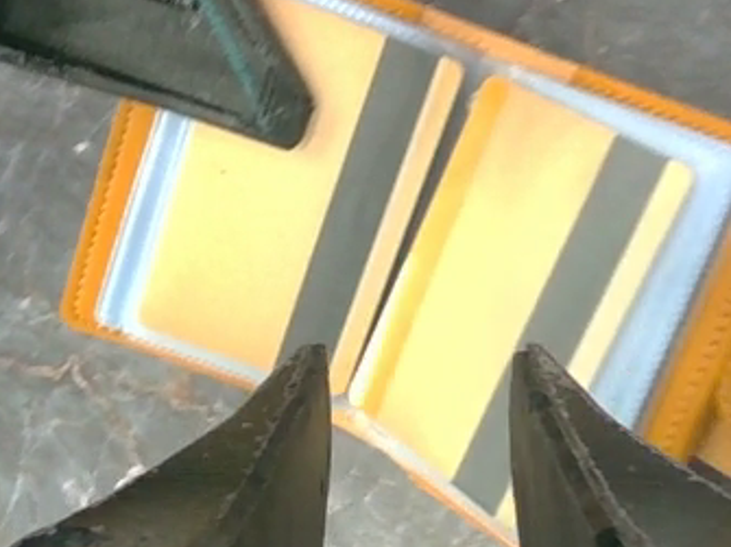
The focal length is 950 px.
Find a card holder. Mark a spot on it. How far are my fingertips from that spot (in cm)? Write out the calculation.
Where the fingertips would meet: at (419, 362), depth ≈ 15.0 cm
Card holder: at (507, 203), depth ≈ 20.3 cm
Forward = object depth - fingertip depth = 20.3 - 15.0 = 5.3 cm
Right of the fingertips ≈ 1.8 cm
Down from the fingertips ≈ -2.8 cm
Distance = sqrt(forward^2 + right^2 + down^2) = sqrt(5.3^2 + 1.8^2 + (-2.8)^2) = 6.3 cm
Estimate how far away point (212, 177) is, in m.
0.22
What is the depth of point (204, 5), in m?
0.20
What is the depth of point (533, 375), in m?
0.13
